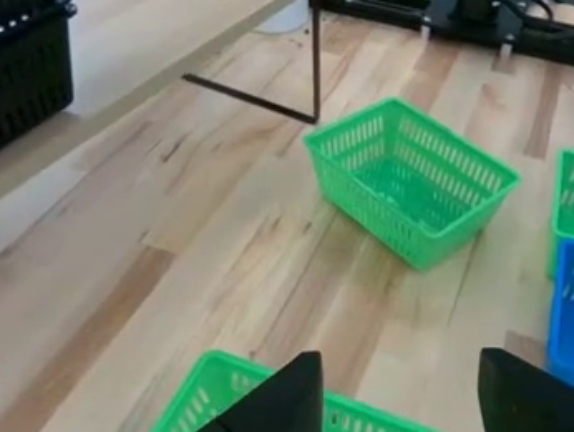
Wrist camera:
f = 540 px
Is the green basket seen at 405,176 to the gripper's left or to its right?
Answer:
right
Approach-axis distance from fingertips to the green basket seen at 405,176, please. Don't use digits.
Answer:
forty-three centimetres
